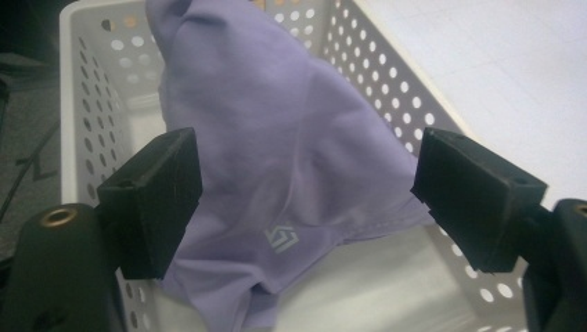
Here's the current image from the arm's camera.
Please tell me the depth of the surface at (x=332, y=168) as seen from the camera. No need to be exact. It's roughly 15 centimetres from the lens.
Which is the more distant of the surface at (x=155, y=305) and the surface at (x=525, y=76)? The surface at (x=525, y=76) lies farther out.
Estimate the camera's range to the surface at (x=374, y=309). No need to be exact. Around 20 centimetres.
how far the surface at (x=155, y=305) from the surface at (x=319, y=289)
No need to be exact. That's roughly 10 centimetres.
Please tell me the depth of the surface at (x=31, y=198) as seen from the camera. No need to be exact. That's 86 centimetres.
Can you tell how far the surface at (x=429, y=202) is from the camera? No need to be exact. It's 10 centimetres away.
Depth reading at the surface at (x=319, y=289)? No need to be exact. About 20 centimetres.
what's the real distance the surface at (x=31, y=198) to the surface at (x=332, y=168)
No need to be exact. Somewhere around 106 centimetres.
